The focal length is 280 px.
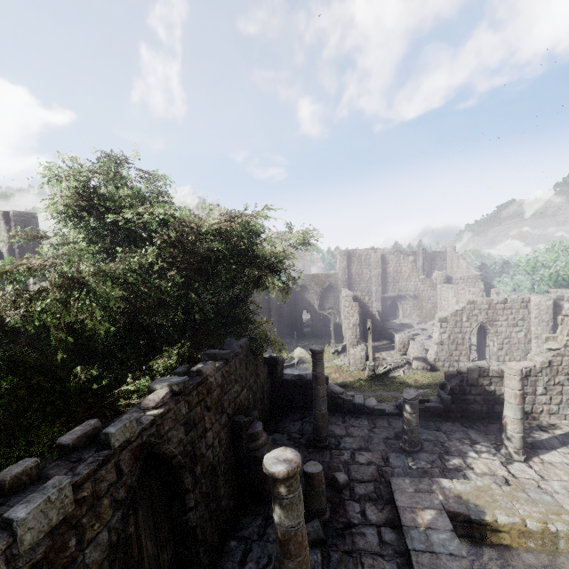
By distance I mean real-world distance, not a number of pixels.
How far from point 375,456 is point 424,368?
15.4 m

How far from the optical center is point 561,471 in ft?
30.9

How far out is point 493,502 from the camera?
7922mm

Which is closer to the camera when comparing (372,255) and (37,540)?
(37,540)

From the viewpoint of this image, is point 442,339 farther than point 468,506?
Yes

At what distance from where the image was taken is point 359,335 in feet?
96.1

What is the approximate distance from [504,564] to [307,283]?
126 feet

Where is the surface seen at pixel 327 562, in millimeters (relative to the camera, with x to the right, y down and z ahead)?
(1041, 6706, 6867)

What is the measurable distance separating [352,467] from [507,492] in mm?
4491

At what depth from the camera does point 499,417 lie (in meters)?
12.5

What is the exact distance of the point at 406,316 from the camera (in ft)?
142

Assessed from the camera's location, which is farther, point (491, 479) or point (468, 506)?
point (491, 479)

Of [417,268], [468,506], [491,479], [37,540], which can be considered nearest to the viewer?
[37,540]

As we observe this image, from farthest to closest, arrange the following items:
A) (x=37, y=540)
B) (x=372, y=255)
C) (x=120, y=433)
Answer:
(x=372, y=255) > (x=120, y=433) > (x=37, y=540)

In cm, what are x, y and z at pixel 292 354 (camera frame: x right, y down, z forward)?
(86, 793, 3234)

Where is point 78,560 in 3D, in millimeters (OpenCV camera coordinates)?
(-2590, 3474, 3580)

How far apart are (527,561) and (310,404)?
8604 millimetres

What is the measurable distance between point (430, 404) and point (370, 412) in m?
2.74

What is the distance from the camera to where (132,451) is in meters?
4.64

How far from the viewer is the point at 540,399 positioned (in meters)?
12.2

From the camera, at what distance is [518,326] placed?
75.4 ft

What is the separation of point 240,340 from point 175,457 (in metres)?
4.61

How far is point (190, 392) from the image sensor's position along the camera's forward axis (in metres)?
6.51
